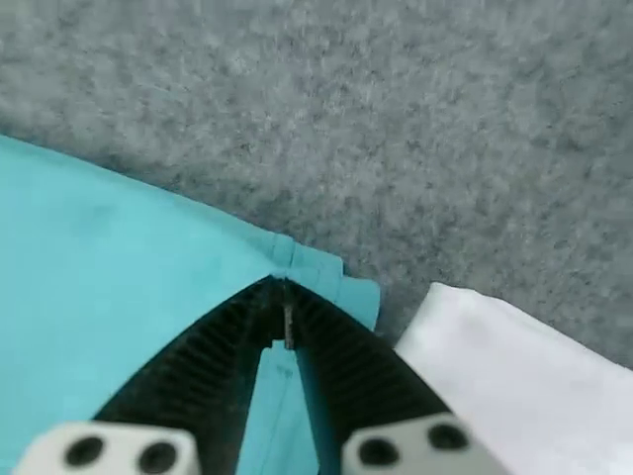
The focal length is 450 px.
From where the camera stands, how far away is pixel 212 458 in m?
0.08

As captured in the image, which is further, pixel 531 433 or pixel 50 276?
pixel 531 433

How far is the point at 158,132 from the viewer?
15.2 cm

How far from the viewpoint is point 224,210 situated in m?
0.16

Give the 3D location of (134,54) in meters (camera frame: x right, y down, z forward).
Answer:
(-0.057, -0.057, 0.146)

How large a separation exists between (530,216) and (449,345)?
5.7 centimetres

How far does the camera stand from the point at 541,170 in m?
0.17

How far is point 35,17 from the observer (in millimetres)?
142

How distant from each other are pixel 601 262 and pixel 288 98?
5.32 inches

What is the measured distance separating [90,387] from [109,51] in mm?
112

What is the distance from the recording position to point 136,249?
14.7cm

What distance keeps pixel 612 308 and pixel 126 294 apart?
184 mm

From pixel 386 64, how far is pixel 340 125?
25mm

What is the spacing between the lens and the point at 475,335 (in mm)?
159

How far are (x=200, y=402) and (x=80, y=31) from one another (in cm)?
12.3

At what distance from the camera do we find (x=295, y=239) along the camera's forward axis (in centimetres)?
16.3

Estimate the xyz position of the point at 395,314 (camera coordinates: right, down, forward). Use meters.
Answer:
(0.032, 0.032, 0.173)

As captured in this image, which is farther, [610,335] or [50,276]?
[610,335]

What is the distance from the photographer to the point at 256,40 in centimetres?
14.8

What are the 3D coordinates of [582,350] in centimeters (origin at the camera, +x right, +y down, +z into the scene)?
(10.2, 4.5, 17.0)

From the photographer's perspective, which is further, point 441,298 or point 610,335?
point 610,335
